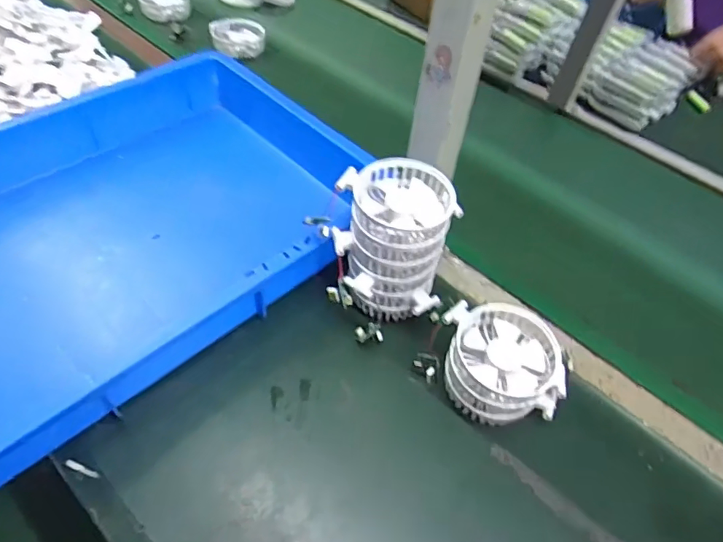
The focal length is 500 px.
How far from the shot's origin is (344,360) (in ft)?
1.64

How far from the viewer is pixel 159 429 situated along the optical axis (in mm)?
440

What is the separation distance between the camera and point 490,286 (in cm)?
56.7

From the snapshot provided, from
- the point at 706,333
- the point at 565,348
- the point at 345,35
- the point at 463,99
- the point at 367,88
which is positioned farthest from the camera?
the point at 345,35

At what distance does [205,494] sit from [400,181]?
12.79 inches

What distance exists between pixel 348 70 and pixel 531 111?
0.32m

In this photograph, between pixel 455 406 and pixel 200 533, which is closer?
pixel 200 533

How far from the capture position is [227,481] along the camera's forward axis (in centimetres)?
42.3

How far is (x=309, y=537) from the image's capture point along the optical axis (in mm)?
400

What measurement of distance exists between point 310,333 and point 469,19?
32.1cm

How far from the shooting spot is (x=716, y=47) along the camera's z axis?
0.81 m

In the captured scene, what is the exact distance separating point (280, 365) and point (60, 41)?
0.66 metres

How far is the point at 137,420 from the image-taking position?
1.444 feet

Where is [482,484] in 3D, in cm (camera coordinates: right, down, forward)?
(10.5, 18.6, 43.3)

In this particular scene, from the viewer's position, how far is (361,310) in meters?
0.53

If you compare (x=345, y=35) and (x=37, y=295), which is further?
(x=345, y=35)

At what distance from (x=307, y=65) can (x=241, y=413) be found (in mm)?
591

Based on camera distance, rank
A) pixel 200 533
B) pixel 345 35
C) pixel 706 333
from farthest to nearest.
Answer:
pixel 345 35 → pixel 706 333 → pixel 200 533

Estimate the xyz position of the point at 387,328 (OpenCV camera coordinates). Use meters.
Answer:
(0.027, 0.060, 0.519)

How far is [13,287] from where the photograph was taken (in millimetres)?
515

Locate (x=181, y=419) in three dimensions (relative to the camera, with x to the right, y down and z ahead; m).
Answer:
(-0.163, 0.134, 0.449)

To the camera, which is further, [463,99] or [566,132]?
[566,132]

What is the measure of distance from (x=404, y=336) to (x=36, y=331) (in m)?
0.37
